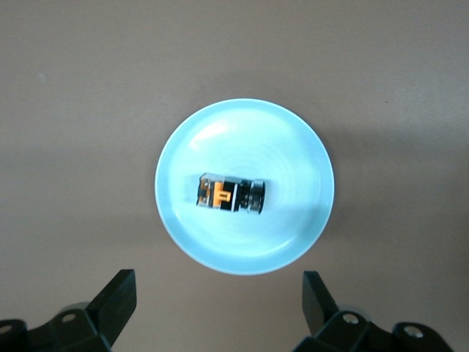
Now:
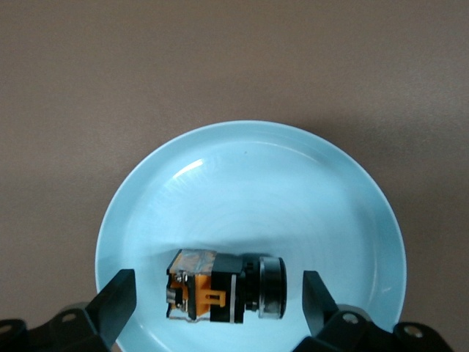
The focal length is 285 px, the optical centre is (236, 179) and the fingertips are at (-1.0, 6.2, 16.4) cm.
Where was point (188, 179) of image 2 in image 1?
[214, 131]
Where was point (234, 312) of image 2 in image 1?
[234, 205]
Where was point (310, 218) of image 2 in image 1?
[284, 161]
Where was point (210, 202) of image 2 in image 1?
[226, 146]
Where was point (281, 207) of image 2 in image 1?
[267, 153]
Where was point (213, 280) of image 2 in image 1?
[224, 186]
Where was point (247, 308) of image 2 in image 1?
[241, 206]
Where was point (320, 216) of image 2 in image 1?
[290, 161]
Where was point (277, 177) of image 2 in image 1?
[267, 135]
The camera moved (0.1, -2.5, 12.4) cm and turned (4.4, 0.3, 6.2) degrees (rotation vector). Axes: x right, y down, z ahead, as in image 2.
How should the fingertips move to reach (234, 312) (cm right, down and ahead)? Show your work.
Same point in image 1: (234, 205)
Lens distortion: small
Without the rotation = (234, 205) rotated by (-4.4, -0.3, -6.2) degrees = (237, 227)
Shift in y = 227 − 312 = -85 px
Pixels from centre = 227 − 179 = 48 px
Depth = (focal length × move down − pixels from centre × move ahead) ÷ shift = (285 × (-2.5) − 48 × 12.4) ÷ (-85) = (-712.5 − 595.2) ÷ (-85) = -1307.7 ÷ (-85) = 15.4 cm
Right of the camera = (x − centre x) × depth ÷ focal length = (234 − 236) × 15.4 ÷ 285 = -0.1 cm
Down from the camera = (y − centre y) × depth ÷ focal length = (312 − 179) × 15.4 ÷ 285 = 7.2 cm
Offset = (right, down, depth) − fingertips = (-0.1, 7.2, 15.4) − (-1.0, 6.2, 16.4) = (0.9, 1.0, -1.0) cm
Between the fingers? yes
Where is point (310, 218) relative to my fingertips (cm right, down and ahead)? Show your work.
Same point in image 1: (284, 161)
Lens distortion: small
Without the rotation = (284, 161) rotated by (-4.4, -0.3, -6.2) degrees = (281, 178)
Shift in y = 178 − 218 = -40 px
Pixels from centre = 178 − 179 = -1 px
Depth = (focal length × move down − pixels from centre × move ahead) ÷ shift = (285 × (-2.5) − (-1) × 12.4) ÷ (-40) = (-712.5 − (-12.4)) ÷ (-40) = -700.1 ÷ (-40) = 17.5 cm
Right of the camera = (x − centre x) × depth ÷ focal length = (310 − 236) × 17.5 ÷ 285 = 4.5 cm
Down from the camera = (y − centre y) × depth ÷ focal length = (218 − 179) × 17.5 ÷ 285 = 2.4 cm
Offset = (right, down, depth) − fingertips = (4.5, 2.4, 17.5) − (-1.0, 6.2, 16.4) = (5.5, -3.8, 1.1) cm
Between the fingers? no
